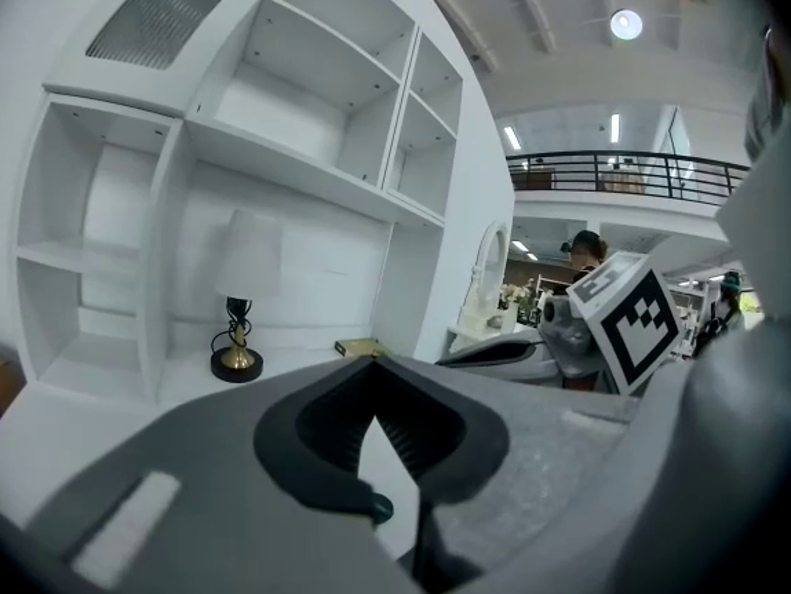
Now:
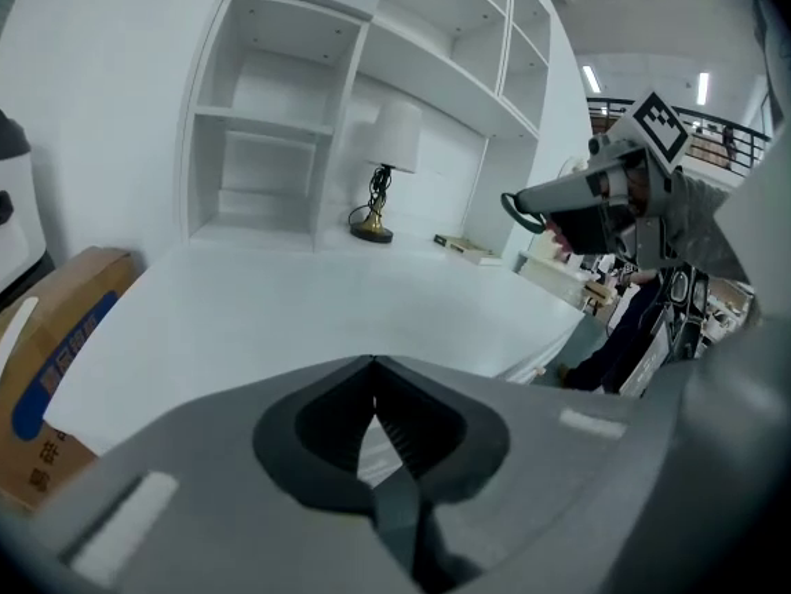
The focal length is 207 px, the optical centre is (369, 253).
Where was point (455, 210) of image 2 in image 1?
[360, 308]
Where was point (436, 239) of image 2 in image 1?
[336, 346]
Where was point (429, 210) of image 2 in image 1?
[324, 315]
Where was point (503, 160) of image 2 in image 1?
[408, 250]
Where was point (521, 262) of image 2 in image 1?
[450, 340]
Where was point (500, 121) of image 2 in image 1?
[397, 212]
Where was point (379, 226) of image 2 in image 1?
[241, 359]
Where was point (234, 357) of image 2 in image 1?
out of view
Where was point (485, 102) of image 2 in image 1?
[369, 197]
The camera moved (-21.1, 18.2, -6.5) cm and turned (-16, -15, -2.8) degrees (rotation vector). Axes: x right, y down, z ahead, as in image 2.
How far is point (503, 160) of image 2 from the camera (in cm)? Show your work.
Match in image 1: (408, 250)
Lens distortion: too large to triangulate
Estimated depth ~ 71.5 cm
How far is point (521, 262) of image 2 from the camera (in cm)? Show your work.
Match in image 1: (450, 340)
Lens distortion: too large to triangulate
Estimated depth ~ 129.2 cm
